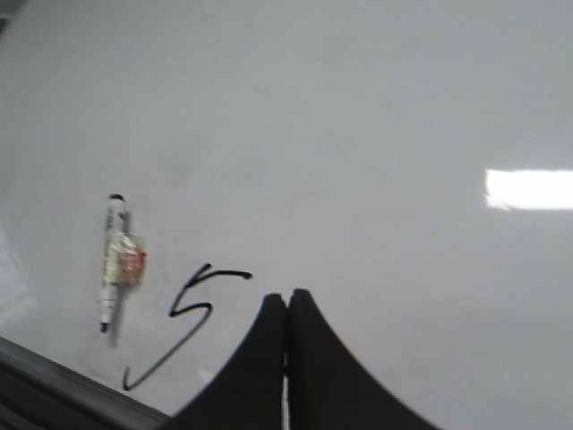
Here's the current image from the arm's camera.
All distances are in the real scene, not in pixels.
The Euclidean distance from the point at (154, 302) to the point at (89, 50) measures 42.4 cm.
As for the point at (145, 390) and the point at (124, 72), the farther away is the point at (124, 72).
The point at (404, 37) lies at roughly 35.8 cm from the camera.
The point at (335, 19) sits 40.6 cm from the camera.
Of the point at (89, 50) and the point at (543, 98), the one with the larger depth is the point at (89, 50).
